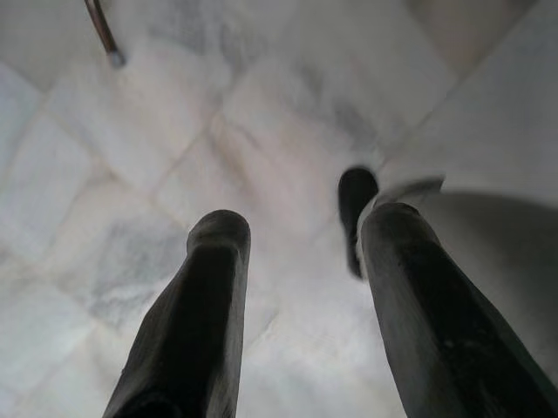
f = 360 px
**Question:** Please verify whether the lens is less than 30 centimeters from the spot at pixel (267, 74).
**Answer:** No

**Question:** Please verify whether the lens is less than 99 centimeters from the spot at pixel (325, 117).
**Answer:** Yes

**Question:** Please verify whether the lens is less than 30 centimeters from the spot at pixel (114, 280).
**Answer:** No

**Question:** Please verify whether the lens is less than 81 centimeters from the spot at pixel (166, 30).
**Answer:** Yes

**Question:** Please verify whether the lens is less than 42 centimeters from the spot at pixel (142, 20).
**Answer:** No

